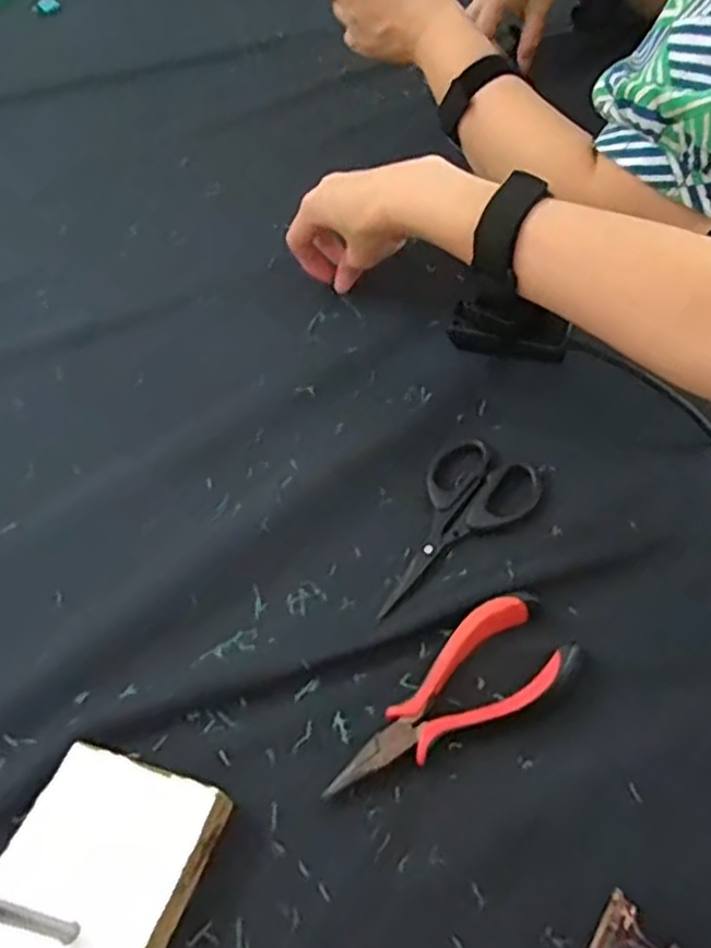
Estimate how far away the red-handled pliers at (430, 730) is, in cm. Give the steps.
Edge pixels: (323, 794), (530, 618)
Actual size across the view ≈ 11.7 cm
Size in pixels = sqrt((530 - 323)^2 + (794 - 618)^2) = 272 px
Focal length ≈ 740 px
Distance = focal length * actual size / size in pixels = 740 * 11.7 / 272 = 31.8 cm
